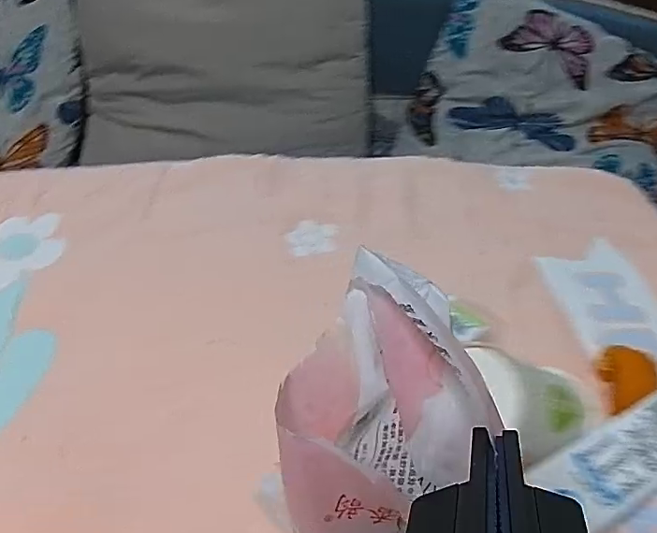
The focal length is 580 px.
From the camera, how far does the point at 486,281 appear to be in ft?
1.399

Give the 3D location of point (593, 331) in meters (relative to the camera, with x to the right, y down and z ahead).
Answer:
(0.193, 0.047, 0.389)

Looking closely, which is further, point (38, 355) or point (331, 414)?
point (38, 355)

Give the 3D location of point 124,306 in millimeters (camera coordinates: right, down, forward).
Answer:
(-147, 26, 393)

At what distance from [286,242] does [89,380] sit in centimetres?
18.8

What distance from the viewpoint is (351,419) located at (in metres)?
0.147

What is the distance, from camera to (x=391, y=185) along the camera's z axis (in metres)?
0.520

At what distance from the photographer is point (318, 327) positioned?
38.5 cm

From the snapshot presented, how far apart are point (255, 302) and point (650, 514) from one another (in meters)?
0.291

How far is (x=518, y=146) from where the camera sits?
1.089 metres

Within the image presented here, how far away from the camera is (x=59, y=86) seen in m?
1.075

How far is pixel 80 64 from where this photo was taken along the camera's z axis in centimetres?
108.7

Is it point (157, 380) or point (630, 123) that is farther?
point (630, 123)

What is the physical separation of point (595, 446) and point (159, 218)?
375 millimetres

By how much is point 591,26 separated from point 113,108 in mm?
1023

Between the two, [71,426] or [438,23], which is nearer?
[71,426]

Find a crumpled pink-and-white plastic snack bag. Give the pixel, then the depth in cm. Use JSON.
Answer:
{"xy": [384, 403], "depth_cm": 14.3}

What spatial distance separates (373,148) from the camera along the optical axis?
47.67 inches
